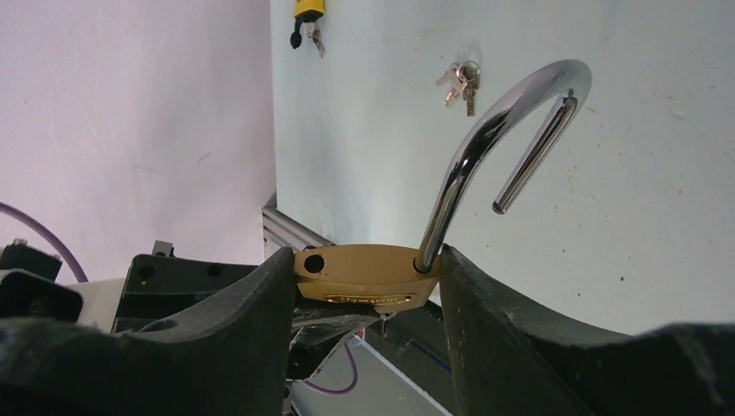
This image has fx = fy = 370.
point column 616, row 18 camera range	26.5 centimeters
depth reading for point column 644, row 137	26.5 centimeters
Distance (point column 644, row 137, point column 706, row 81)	4.6 centimeters
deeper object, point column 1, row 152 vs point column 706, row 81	Point column 1, row 152
